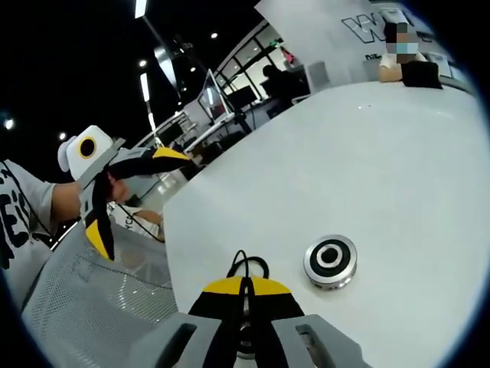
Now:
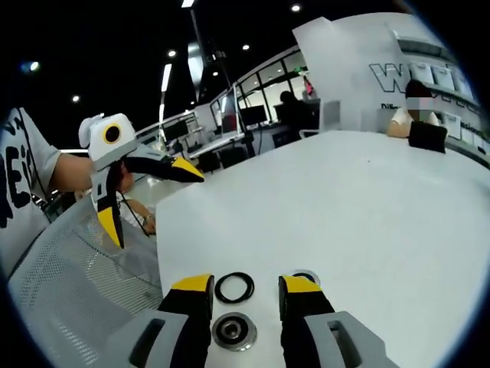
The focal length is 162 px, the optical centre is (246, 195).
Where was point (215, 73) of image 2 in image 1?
[192, 69]
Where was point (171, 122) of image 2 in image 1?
[164, 127]
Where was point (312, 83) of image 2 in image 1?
[291, 52]
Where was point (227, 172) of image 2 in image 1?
[225, 155]
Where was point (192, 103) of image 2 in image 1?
[179, 103]
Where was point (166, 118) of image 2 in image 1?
[158, 125]
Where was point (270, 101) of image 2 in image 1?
[255, 80]
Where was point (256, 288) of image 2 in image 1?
[276, 271]
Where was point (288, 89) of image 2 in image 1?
[268, 63]
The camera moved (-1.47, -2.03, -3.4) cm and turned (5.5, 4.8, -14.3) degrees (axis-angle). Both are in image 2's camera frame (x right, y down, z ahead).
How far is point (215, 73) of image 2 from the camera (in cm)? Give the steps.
Match in image 1: (192, 69)
Lens distortion: too large to triangulate
Estimated depth ~ 328.8 cm
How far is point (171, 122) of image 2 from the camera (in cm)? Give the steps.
Match in image 1: (164, 127)
Lens distortion: too large to triangulate
Estimated depth ~ 406.5 cm
